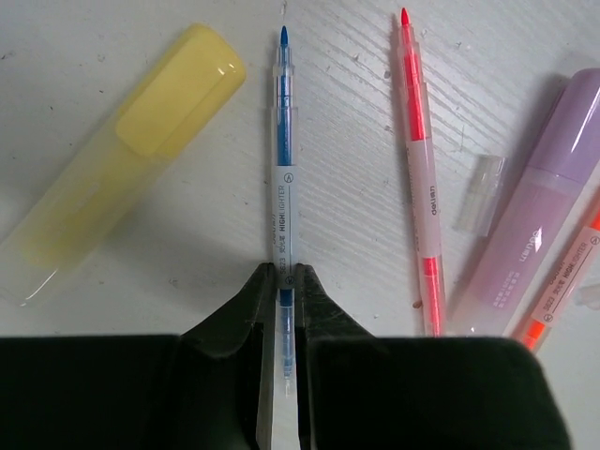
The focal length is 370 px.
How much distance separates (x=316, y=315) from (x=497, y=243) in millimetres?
102

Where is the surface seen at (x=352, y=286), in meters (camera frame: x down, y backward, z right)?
(0.024, -0.159, 0.021)

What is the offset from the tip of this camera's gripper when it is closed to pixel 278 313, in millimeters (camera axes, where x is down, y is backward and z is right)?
(19, -5, -4)

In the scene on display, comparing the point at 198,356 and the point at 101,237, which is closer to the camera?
the point at 198,356

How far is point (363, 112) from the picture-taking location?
0.455 feet

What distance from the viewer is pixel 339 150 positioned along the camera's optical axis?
0.14 meters

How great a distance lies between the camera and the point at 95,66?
0.401 feet

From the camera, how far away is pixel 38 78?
12.1 centimetres

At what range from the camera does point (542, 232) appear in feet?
0.49

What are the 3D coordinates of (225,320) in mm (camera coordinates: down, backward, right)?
(22, -88, -19)

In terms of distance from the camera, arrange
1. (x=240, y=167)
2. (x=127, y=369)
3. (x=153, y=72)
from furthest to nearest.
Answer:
(x=240, y=167), (x=153, y=72), (x=127, y=369)

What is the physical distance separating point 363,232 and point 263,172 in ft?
0.16

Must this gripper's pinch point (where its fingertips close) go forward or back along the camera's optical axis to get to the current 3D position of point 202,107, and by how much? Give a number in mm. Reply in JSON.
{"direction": "back", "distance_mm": 31}

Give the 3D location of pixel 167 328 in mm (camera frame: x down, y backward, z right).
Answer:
(41, -153, -57)

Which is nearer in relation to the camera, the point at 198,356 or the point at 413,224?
the point at 198,356

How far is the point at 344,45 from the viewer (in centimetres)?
13.1

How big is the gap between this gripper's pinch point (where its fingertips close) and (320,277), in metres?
0.01

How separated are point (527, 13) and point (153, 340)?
0.554 feet

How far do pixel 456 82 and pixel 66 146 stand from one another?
0.15 meters

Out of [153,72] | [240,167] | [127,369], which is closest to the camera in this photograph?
[127,369]

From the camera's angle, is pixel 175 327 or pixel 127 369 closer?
pixel 127 369

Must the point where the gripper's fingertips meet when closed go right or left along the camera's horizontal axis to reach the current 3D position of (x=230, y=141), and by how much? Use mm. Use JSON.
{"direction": "left", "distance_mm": 21}

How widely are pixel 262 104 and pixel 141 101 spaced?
0.135ft

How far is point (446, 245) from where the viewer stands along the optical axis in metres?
0.16

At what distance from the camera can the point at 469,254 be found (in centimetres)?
16.1

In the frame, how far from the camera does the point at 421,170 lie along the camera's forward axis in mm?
141
